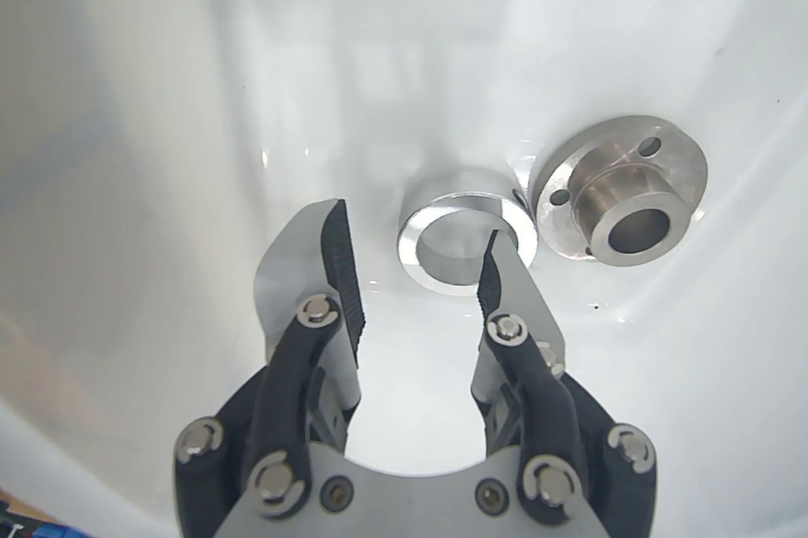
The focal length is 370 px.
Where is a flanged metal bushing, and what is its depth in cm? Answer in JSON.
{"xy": [620, 197], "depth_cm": 10.5}
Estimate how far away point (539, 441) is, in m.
0.065
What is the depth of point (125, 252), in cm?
12.5
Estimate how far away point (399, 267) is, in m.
0.156
